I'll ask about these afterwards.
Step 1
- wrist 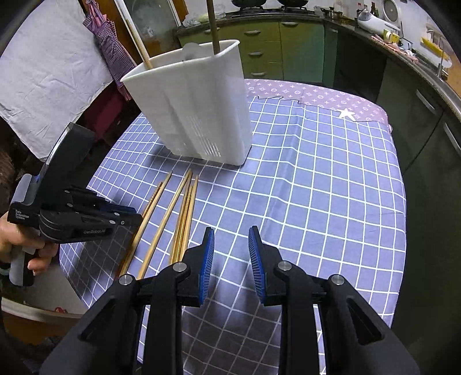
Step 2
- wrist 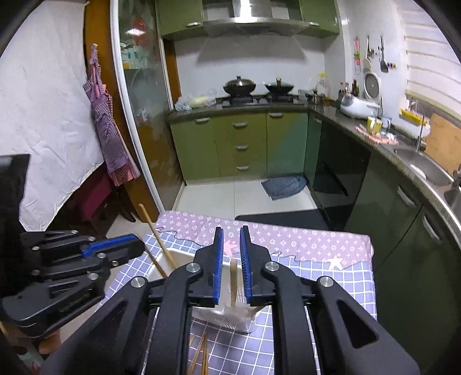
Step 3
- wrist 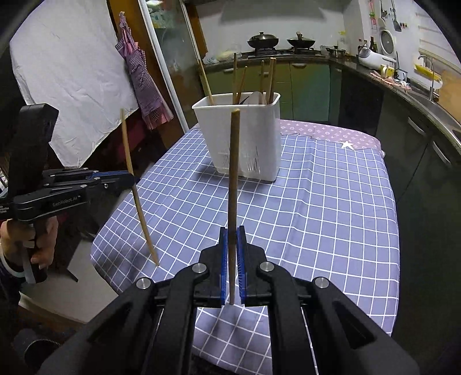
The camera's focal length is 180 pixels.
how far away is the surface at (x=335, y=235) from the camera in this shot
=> Around 23.6 centimetres.
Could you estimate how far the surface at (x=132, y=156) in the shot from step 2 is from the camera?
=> Around 111.1 centimetres.
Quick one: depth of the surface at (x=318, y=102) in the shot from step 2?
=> Around 147.6 centimetres.
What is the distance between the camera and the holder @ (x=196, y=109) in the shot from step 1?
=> Around 17.3 centimetres.
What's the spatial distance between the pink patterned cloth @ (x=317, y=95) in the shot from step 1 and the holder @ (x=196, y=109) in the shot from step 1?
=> Around 28.4 centimetres.
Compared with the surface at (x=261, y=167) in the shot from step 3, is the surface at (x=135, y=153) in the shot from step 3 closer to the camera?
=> No.
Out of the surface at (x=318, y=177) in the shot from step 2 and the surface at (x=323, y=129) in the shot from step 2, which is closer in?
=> The surface at (x=323, y=129) in the shot from step 2.
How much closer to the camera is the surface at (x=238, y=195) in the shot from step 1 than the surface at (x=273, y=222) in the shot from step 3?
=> 5.3 centimetres.
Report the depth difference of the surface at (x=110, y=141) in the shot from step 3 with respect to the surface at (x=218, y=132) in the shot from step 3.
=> Around 79.5 centimetres.
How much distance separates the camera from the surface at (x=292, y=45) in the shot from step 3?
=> Around 130.2 centimetres.
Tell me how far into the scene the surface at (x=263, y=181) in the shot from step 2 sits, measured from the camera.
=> Around 188.4 centimetres.
